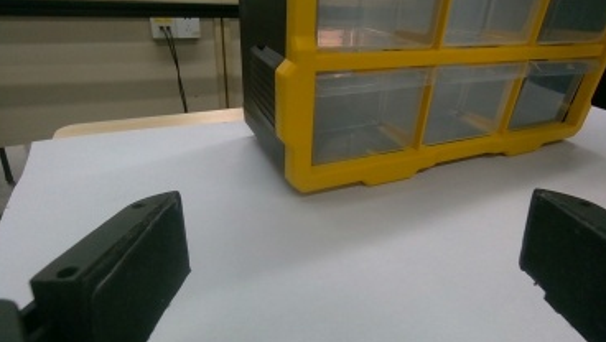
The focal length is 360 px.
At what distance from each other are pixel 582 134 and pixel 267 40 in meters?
0.450

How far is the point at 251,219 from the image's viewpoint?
11.20 inches

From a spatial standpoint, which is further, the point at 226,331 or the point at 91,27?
the point at 91,27

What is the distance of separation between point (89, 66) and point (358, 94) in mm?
1755

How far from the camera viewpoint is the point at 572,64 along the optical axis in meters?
0.374

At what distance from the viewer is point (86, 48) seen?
1.633 m

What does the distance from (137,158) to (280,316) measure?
0.242m

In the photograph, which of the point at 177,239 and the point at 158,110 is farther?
the point at 158,110

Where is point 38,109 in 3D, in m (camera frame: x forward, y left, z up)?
(1.678, 1.203, 0.280)

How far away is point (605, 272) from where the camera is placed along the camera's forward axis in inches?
2.66

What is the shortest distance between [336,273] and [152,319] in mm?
172

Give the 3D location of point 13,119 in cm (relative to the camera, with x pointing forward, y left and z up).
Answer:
(166.5, 130.2, 23.3)

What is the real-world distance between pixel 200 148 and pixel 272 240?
0.170 meters

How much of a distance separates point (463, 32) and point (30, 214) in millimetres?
389

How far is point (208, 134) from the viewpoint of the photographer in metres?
0.421

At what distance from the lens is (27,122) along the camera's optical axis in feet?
5.533

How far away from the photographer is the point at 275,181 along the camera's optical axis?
0.335 metres

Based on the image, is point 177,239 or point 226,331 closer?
point 177,239

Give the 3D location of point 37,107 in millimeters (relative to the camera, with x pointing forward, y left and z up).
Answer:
(1672, 1206, 287)

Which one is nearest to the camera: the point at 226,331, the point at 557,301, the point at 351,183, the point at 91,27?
the point at 557,301

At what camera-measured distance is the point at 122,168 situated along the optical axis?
34.8 cm

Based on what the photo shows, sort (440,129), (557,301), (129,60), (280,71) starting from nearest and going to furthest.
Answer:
(557,301) → (280,71) → (440,129) → (129,60)

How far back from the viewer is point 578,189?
1.117 feet
